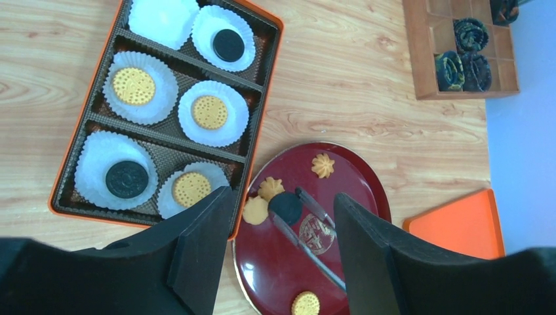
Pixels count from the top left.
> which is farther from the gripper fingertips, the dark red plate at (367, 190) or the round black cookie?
dark red plate
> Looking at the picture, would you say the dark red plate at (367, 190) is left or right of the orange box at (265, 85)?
right
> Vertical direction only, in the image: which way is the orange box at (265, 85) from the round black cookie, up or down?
up
